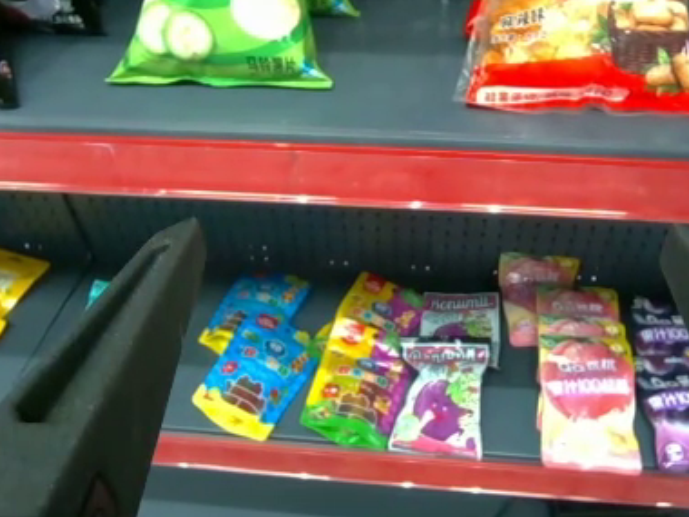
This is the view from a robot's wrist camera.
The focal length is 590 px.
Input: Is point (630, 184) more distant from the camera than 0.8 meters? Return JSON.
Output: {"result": false}
